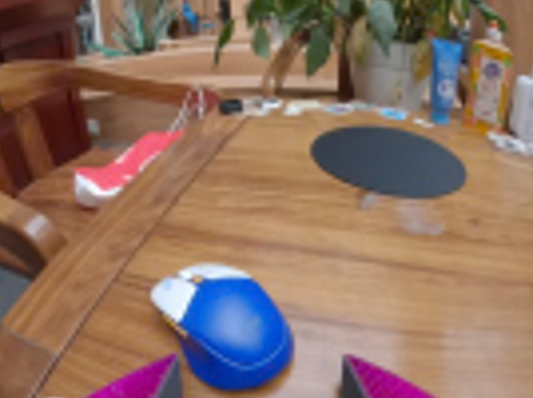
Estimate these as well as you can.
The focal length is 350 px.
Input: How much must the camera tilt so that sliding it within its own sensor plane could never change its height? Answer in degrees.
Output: 58°
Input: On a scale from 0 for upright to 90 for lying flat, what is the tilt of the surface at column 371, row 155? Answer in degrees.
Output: 90°
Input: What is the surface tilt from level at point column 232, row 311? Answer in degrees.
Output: 14°
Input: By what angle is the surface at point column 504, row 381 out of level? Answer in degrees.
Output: 0°
